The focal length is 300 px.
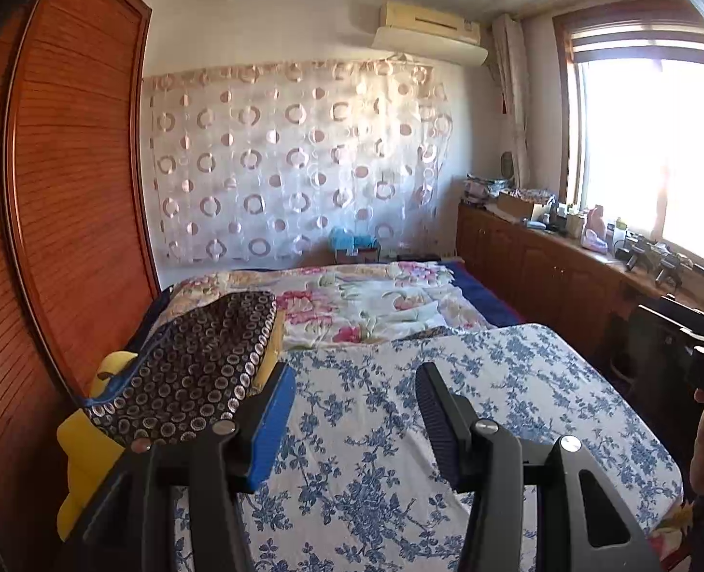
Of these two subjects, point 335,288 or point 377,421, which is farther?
point 335,288

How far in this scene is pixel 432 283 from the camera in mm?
1362

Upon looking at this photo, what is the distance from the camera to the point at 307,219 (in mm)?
2051

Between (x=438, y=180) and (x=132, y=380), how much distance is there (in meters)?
2.253

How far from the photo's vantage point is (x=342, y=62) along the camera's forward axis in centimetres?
163.1

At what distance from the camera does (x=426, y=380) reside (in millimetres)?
99

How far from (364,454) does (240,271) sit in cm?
131.3

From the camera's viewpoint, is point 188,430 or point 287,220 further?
point 287,220

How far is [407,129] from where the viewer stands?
75.01 inches

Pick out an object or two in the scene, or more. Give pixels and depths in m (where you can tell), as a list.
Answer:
- blue-flowered sheet [383, 455]: 0.288 m
- cluttered wooden counter [575, 262]: 1.180 m
- patterned curtain [290, 165]: 1.877 m
- wooden wardrobe [59, 214]
- pink-flowered quilt [369, 301]: 1.210 m

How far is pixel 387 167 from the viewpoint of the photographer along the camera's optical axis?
6.571 feet

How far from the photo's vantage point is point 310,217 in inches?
80.86

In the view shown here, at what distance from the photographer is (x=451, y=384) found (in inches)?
15.36

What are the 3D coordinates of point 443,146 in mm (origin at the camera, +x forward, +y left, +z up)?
(2004, -695, 1067)

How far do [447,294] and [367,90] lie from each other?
1.529 meters

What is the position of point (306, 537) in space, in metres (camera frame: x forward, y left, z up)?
(0.197, 0.043, -0.231)

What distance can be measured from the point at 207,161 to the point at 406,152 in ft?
4.599
